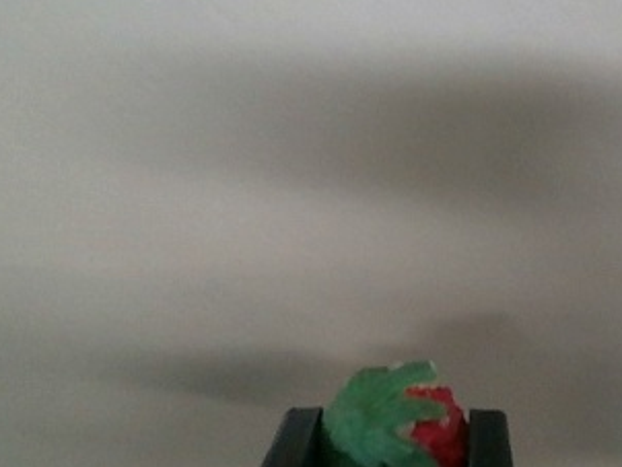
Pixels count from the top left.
Please compare pixel (233, 103) and pixel (285, 439) and say which is nearer to the camera.
pixel (285, 439)
Could you estimate how far pixel (40, 375) is from the camera? (Unit: metres) Leave out the unit.
0.23
What is the true 3D distance from pixel (40, 375) to pixel (136, 70)? (Unit: metres) Leave out the unit.
0.09
What's the range from the camera to pixel (522, 363)? (Unit: metres) Leave out the unit.
0.20
distance from camera to pixel (136, 70)? (Unit: metres) Leave out the unit.
0.20
How far into the scene is pixel (64, 420), counting from the camera? (Unit: metres) Leave out the unit.
0.23
